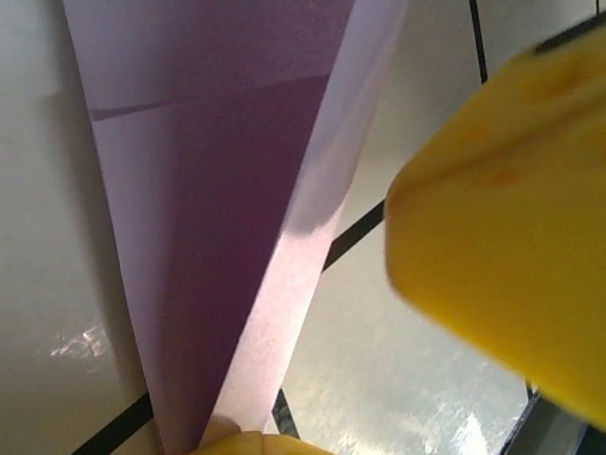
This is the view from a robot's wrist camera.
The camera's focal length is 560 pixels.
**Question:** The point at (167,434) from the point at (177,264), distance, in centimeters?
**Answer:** About 2.6 centimeters, straight-line.

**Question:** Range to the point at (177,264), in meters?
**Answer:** Depth: 0.075 meters.

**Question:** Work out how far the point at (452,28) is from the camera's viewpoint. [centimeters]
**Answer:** Depth: 14.1 centimeters.

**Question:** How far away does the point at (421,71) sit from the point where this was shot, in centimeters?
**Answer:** 13.1 centimeters.

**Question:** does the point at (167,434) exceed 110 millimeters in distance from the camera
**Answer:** No.

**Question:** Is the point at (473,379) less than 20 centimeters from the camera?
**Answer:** Yes.

